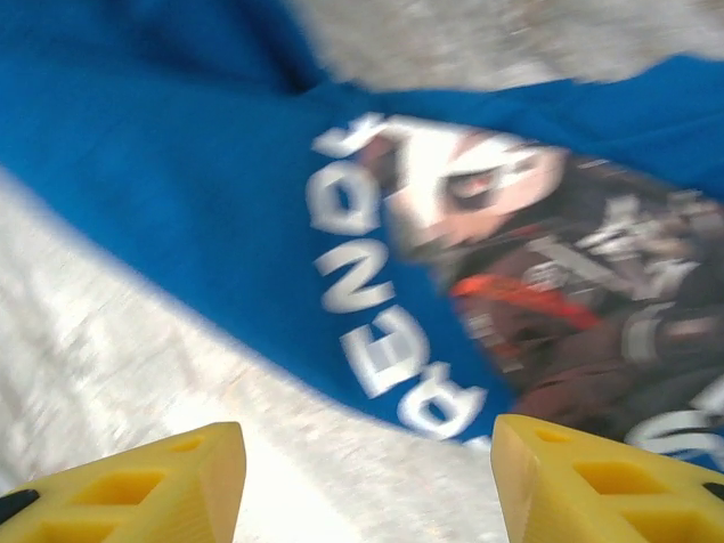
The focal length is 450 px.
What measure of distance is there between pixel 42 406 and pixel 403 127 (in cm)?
30.2

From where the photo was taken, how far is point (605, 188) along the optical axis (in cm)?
17.8

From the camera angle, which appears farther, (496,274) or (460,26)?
(460,26)

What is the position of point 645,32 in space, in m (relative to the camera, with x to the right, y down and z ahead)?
(0.178, -0.150, 0.276)

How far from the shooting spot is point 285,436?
262 millimetres

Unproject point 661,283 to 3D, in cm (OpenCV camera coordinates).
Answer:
(11.6, 0.5, 17.1)

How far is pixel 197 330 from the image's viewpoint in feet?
0.951

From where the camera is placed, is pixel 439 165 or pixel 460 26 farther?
pixel 460 26

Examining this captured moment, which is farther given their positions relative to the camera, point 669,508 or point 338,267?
point 338,267

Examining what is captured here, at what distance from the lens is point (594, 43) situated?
0.281 meters

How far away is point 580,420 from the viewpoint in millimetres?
175

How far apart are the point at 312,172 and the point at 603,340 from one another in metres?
0.134

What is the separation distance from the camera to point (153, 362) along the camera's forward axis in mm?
291

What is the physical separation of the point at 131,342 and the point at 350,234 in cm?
19.9

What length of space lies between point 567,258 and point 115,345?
0.929ft

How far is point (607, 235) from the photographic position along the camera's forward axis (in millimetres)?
174

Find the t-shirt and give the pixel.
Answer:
[202,215]

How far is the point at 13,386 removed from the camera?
1.014 feet
